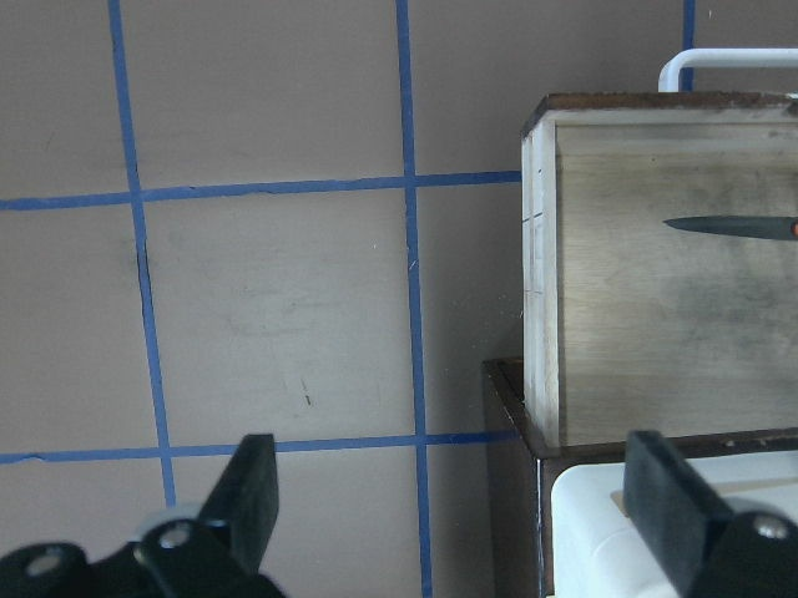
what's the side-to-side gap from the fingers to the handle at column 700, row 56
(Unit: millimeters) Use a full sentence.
The lateral shift required before the jaws line up with the handle at column 700, row 56 is 161 millimeters to the right.
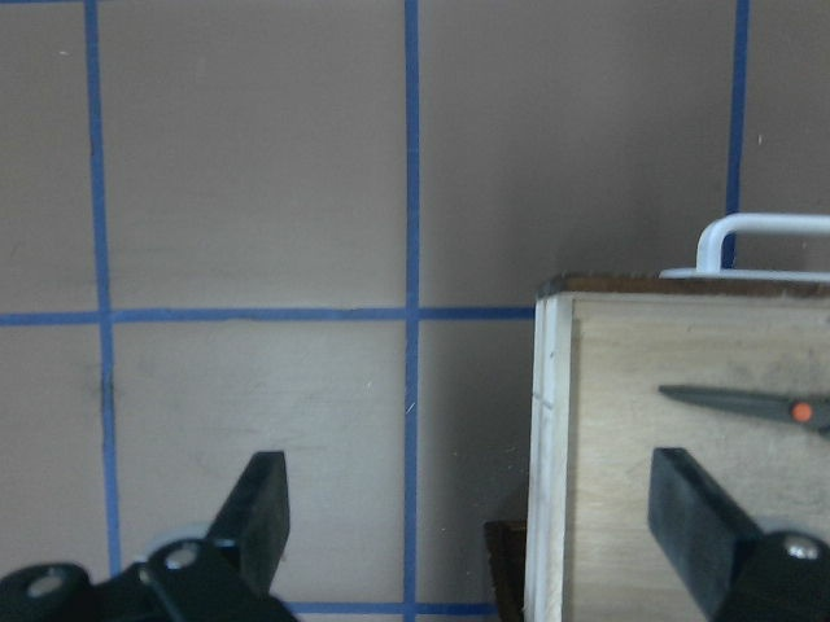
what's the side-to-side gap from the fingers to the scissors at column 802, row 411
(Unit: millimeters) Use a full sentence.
The lateral shift required before the jaws line up with the scissors at column 802, row 411 is 199 millimeters to the right.
